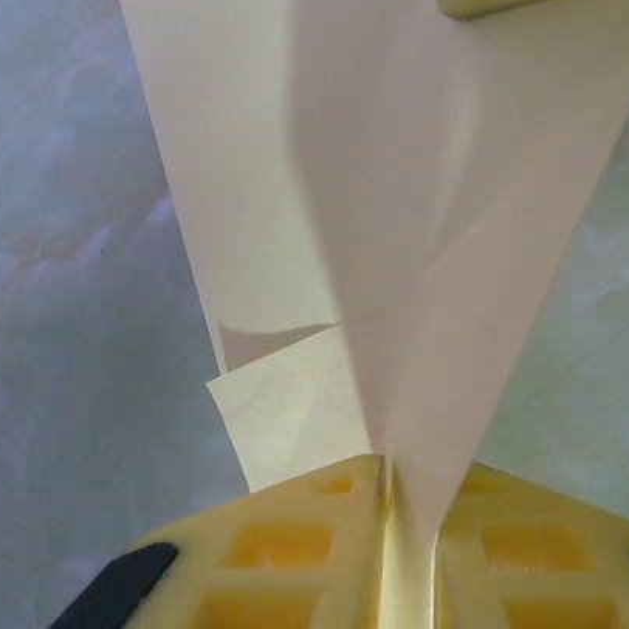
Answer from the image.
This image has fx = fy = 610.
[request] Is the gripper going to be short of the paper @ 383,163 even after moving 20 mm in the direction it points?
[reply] Yes
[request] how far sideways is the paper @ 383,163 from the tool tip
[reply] Approximately 5 mm to the left.
